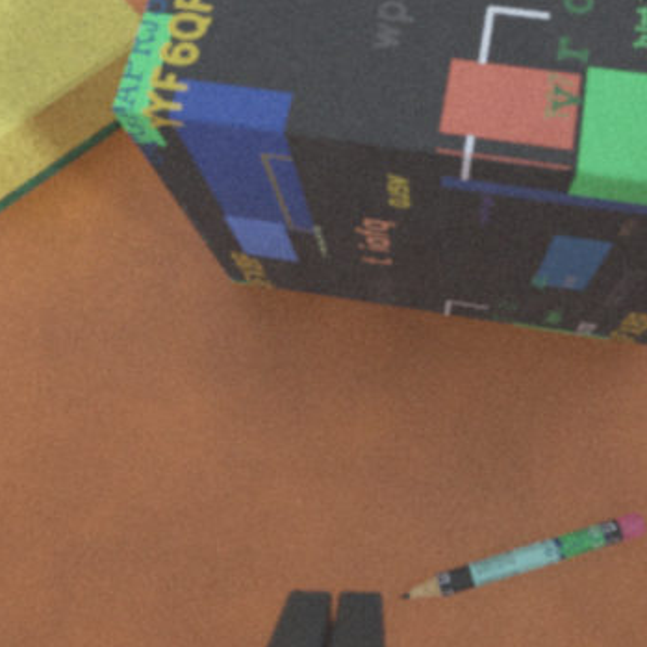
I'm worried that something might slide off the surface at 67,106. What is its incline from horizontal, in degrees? 90 deg
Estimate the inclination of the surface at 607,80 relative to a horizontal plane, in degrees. 0 deg
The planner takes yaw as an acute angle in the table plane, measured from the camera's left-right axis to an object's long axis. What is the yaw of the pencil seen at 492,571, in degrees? 15 deg
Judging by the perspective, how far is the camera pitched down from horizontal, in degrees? 71 deg
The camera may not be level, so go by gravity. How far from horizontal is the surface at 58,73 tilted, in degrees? 0 deg
